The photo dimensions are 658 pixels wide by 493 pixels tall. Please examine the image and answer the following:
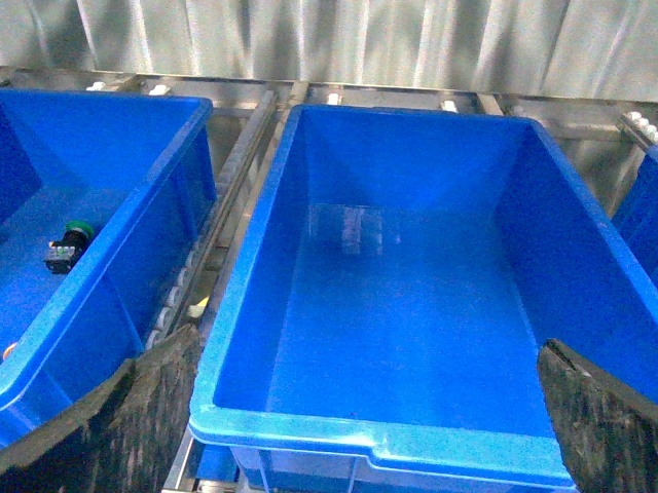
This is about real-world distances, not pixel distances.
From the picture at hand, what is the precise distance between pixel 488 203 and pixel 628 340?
1.247 ft

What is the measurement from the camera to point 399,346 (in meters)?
0.50

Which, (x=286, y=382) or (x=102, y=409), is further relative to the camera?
(x=286, y=382)

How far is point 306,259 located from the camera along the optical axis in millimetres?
620

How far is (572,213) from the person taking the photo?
18.01 inches

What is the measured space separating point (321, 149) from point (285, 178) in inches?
6.50

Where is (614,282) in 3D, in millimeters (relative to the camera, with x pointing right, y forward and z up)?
(259, 368, -27)

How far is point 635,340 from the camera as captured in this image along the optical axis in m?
0.34

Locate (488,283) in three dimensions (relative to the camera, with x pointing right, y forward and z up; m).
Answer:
(0.228, 0.581, -0.044)

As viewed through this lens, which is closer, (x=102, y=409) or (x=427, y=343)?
(x=102, y=409)

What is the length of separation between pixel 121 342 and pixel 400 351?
1.012 ft

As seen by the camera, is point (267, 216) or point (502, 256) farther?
point (502, 256)

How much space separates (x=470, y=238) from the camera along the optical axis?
657 millimetres

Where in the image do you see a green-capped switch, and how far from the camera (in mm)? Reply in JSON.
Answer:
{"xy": [72, 234], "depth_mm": 578}

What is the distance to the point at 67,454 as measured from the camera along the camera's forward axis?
0.213ft

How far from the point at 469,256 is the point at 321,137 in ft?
0.98

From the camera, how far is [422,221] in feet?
2.27

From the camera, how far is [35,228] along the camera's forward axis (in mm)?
635
